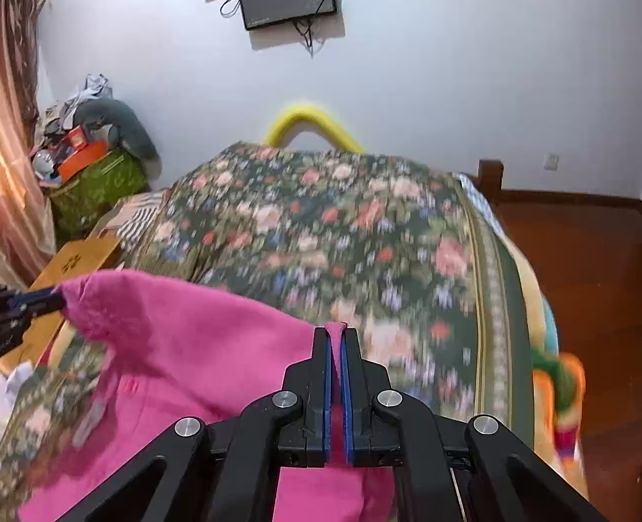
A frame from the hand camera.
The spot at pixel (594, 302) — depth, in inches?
34.0 in.
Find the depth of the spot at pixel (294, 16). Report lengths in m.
0.946 m.
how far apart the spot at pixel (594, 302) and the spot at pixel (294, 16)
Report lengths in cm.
166.3 cm.
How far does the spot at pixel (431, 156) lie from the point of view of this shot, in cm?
134.8 cm.
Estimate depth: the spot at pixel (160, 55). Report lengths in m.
1.144 m.
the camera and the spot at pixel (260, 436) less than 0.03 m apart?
No.
